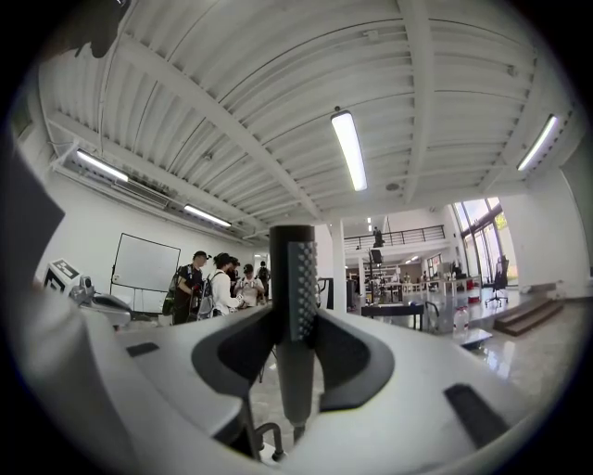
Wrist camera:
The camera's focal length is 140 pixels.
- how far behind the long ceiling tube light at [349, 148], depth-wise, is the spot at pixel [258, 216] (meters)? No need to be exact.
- 2.4 m
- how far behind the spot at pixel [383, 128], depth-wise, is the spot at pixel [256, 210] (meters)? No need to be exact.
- 2.1 m
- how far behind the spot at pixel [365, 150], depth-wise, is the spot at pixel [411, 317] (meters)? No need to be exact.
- 0.4 m
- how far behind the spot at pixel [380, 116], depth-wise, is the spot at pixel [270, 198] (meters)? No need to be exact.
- 1.7 m
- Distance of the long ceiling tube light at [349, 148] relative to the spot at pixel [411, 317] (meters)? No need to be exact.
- 3.0 m
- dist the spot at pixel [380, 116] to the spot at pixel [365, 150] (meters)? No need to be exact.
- 0.5 m
